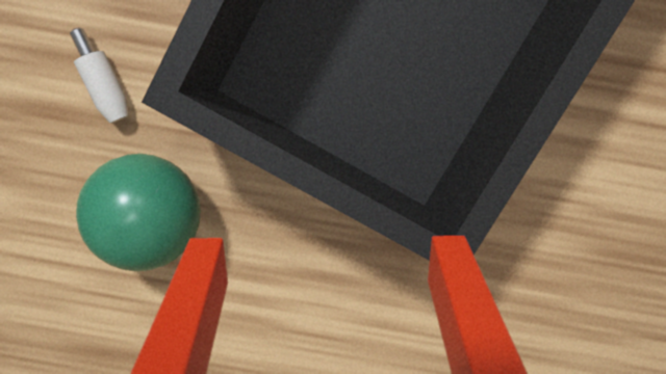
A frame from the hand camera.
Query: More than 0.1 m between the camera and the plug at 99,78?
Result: yes
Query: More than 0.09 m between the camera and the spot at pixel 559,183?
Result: yes
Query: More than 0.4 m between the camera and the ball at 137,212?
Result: no
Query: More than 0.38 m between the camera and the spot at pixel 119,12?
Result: no
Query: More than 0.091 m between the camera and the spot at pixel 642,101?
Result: yes
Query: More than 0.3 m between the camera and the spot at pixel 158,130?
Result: no
